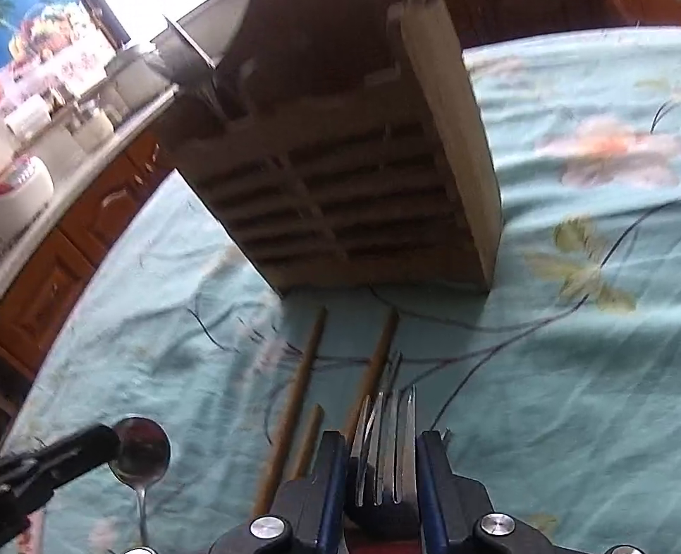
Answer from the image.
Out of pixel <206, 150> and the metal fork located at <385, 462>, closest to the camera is the metal fork located at <385, 462>.
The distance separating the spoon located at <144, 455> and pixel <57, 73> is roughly 226.4 centimeters.
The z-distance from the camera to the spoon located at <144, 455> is 18.4 centimeters.
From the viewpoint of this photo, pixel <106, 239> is 116.9 centimeters away.
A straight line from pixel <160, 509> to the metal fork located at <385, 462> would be 16.8 centimeters long.
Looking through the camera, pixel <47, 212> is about 107.9 centimeters away.
